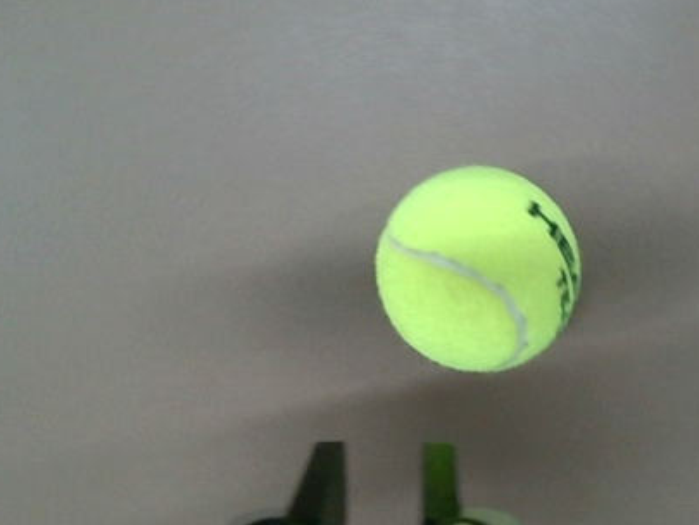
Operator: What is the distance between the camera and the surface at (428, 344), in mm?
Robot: 157 mm
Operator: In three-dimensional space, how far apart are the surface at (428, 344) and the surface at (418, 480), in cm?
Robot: 10.3 cm
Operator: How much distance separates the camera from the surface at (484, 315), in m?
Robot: 0.146 m
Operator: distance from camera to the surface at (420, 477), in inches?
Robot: 9.5 in
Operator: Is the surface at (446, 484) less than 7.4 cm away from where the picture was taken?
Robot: no
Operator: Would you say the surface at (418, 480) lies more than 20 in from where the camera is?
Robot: no
